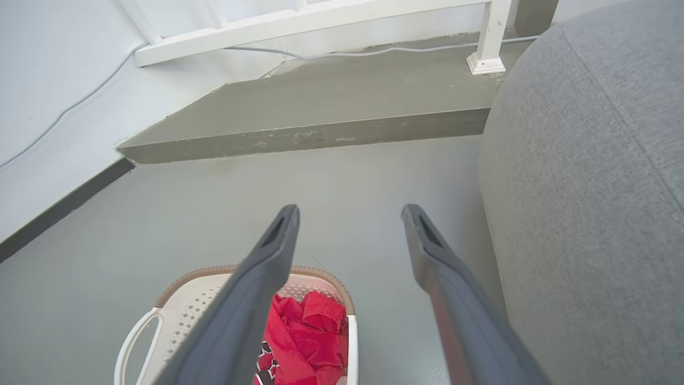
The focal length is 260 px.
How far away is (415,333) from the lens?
392mm

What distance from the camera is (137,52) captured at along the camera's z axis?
63.8cm

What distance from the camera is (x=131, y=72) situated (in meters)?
0.665

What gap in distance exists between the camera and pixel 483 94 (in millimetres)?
551

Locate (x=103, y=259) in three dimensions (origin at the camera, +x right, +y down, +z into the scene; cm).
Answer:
(-57.7, 16.3, 61.3)

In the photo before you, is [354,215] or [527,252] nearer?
[527,252]

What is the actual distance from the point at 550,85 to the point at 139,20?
32.22 inches

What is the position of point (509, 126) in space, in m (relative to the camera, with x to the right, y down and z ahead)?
(0.187, -0.072, 0.288)

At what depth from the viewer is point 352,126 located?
60.4 cm

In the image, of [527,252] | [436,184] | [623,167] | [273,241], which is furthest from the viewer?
[436,184]

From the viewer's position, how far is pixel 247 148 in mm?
694

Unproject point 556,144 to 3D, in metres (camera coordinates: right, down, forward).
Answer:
(0.177, -0.039, 0.211)

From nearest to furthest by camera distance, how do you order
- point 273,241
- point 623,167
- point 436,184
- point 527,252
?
point 273,241
point 623,167
point 527,252
point 436,184

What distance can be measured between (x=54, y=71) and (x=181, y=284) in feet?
2.085

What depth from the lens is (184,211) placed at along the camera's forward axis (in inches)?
25.37

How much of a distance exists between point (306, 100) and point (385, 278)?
47.6cm

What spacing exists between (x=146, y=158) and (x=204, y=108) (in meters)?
0.231

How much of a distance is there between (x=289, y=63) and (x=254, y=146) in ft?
1.063

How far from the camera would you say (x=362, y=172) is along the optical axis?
591 millimetres

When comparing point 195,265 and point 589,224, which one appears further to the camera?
point 195,265

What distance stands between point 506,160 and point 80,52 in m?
0.898

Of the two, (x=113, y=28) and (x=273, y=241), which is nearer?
(x=273, y=241)

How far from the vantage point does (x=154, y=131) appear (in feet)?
2.472
